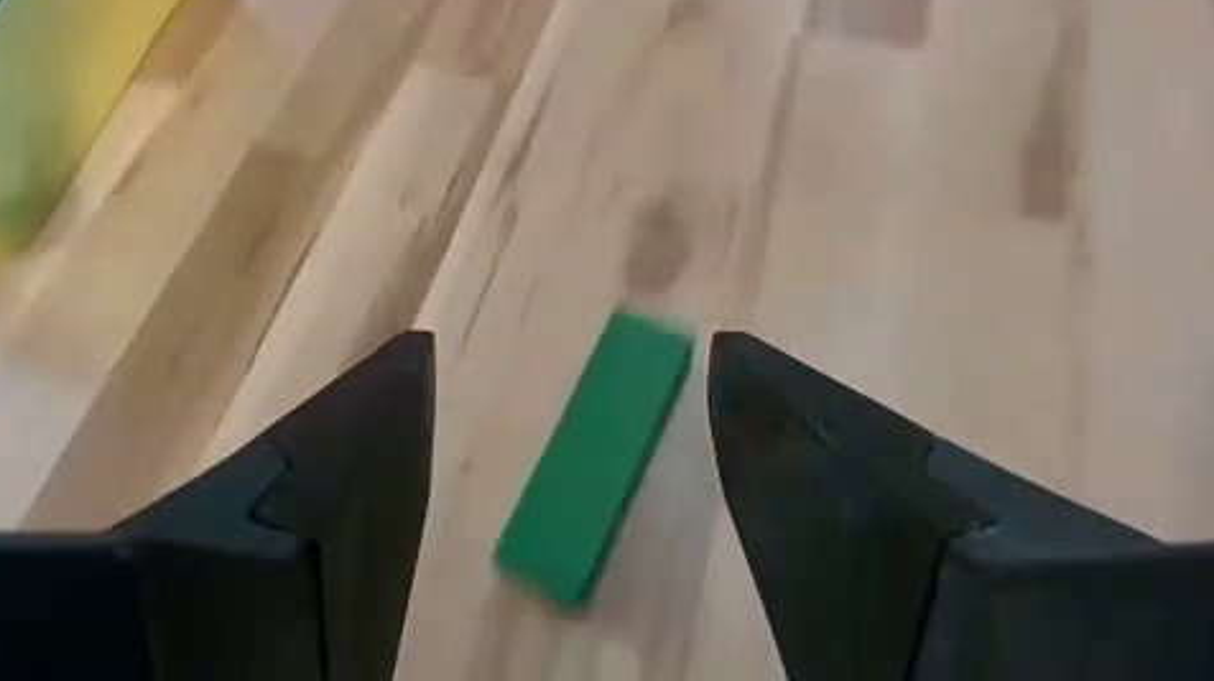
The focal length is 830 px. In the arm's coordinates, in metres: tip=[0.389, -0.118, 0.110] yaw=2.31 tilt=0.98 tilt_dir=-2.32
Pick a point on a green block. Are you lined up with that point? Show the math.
Green block: at (554, 549)
Spot straight below the gripper: (612, 585)
Offset right in the picture ≈ -0.014 m
Offset up in the picture ≈ 0.006 m
Picture right, in the arm's axes = (cos(yaw), sin(yaw)) = (cos(2.31), sin(2.31)) = (-0.674, 0.739)
Picture up, in the arm's axes = (-sin(yaw), cos(yaw)) = (-0.739, -0.674)
Move = offset right × picture right + offset up × picture up = -0.014 × (-0.674, 0.739) + 0.006 × (-0.739, -0.674) = (0.005, -0.014) m
New position = tip + move = (0.389, -0.118) + (0.005, -0.014) = (0.394, -0.132) m
Distance to move = √(0.005² + (-0.014)²) = 0.015 m
Lined up (within 0.02 m)? 0.015 < 0.02, so yes
